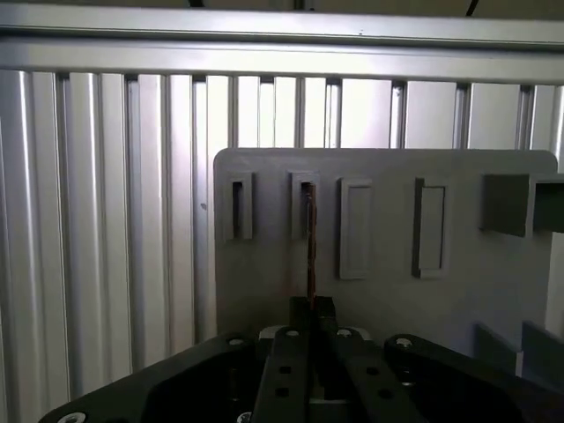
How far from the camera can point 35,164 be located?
20.6cm

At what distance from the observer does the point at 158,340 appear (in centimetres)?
21.8

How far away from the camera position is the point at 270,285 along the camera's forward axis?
0.684 feet

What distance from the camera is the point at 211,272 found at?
0.214m

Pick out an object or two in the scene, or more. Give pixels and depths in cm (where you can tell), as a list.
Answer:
- ram stick [309, 248]
- grey tray [389, 300]: 21.1 cm

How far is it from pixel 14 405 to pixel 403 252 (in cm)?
26.3

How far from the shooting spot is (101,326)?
0.710 feet

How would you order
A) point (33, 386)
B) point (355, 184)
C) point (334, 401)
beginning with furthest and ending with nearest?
point (33, 386), point (355, 184), point (334, 401)

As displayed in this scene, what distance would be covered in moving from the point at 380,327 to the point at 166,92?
192 mm

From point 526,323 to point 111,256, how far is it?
0.855ft

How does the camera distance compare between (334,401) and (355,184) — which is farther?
(355,184)

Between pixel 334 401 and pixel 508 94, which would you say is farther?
pixel 508 94

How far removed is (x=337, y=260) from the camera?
0.206 m

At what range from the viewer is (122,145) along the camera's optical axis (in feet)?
0.676

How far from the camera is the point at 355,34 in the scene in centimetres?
20.2

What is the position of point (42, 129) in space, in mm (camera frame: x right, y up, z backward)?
(-142, 50, -204)

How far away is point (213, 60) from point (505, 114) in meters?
0.178

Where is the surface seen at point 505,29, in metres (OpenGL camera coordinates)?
(0.132, 0.110, -0.204)
